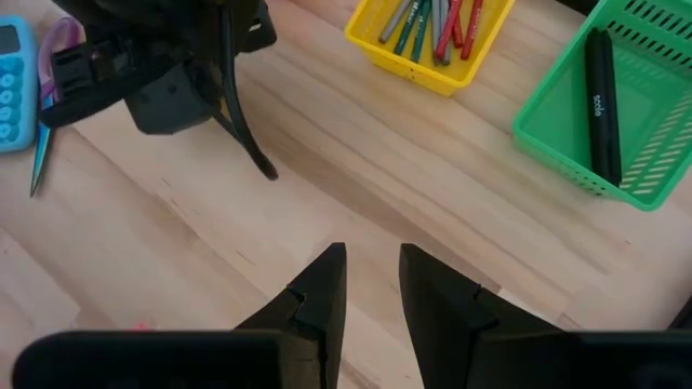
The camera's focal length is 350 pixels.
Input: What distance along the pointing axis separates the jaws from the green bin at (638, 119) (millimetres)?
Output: ~208 millimetres.
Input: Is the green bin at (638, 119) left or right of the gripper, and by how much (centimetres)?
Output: 24.4 centimetres right.
